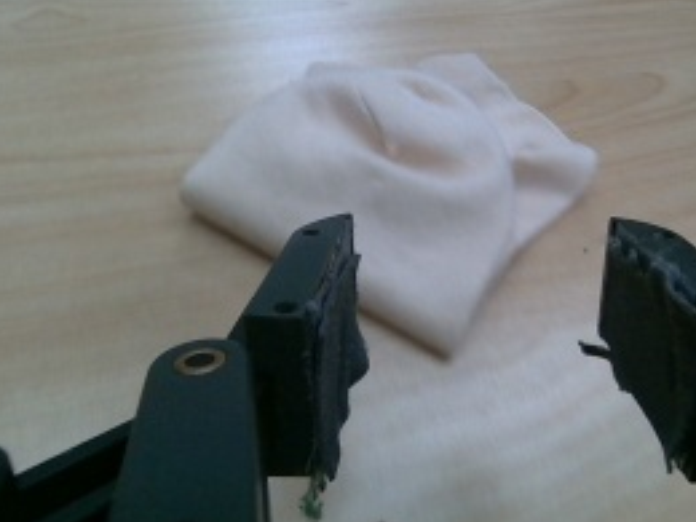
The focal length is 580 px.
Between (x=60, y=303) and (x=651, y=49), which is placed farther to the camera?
(x=651, y=49)

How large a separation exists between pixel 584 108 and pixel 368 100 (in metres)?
0.092

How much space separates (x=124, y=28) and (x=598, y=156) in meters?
0.167

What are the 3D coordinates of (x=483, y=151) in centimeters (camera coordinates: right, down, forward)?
(3.9, -3.1, 16.3)

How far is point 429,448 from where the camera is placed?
0.132m

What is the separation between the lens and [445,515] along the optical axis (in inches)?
4.90

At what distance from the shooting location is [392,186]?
0.506 feet

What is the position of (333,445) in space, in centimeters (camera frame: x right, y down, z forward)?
(-0.2, 2.7, 8.8)

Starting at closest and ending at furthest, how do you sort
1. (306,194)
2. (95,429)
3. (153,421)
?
(153,421)
(95,429)
(306,194)

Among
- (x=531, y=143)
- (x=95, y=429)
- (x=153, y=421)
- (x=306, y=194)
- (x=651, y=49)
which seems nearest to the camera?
(x=153, y=421)

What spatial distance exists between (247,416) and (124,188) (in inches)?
4.70

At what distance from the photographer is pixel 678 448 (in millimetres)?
76

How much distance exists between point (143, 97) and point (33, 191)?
44 mm

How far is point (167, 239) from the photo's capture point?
0.520ft

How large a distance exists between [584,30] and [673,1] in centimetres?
6.6

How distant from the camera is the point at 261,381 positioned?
78 mm

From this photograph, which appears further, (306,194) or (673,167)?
(673,167)

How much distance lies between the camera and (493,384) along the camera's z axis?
142mm

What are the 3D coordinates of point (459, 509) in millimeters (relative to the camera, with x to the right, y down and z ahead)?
(24, 54, 125)

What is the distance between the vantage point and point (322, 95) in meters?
0.167

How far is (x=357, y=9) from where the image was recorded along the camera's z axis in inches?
8.87

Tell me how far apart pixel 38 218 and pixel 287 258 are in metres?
0.097
